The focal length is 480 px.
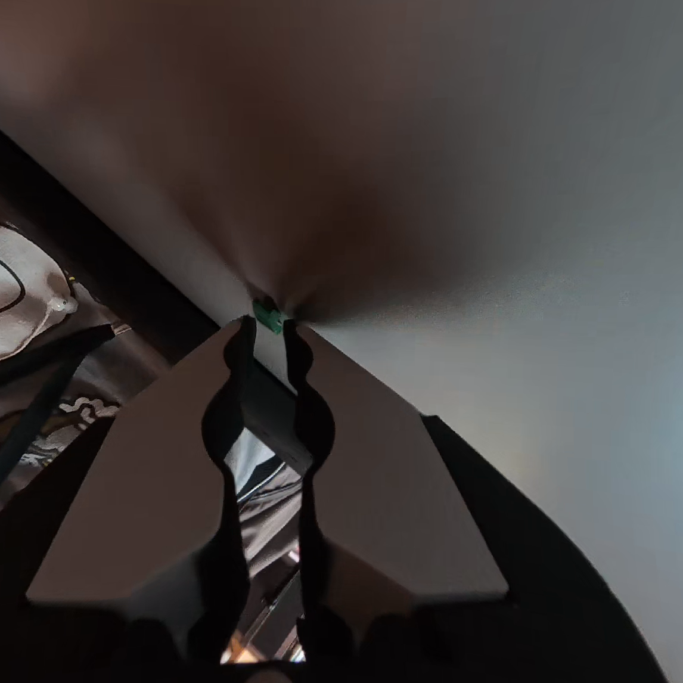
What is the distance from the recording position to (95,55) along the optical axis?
0.339ft

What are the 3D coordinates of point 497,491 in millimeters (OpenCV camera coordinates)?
(25, 25, 82)

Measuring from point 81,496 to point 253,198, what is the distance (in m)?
0.073

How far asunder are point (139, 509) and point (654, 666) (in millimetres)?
70

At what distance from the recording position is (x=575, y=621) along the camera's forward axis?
64 millimetres

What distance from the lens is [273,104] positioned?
0.264ft

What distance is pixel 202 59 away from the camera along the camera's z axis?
0.271ft

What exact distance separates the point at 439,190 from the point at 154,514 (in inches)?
2.57

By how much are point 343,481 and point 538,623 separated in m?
0.033

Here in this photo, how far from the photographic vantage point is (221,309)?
0.671 ft

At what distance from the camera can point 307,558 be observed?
2.92 inches

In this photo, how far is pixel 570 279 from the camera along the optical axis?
72mm

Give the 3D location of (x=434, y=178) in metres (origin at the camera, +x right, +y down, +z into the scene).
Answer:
(0.012, -0.023, 0.072)

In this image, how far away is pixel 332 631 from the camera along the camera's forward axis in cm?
13.1

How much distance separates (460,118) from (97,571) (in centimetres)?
7.6

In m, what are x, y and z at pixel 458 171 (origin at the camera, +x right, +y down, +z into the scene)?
(0.015, -0.023, 0.069)

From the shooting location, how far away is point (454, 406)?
0.131m
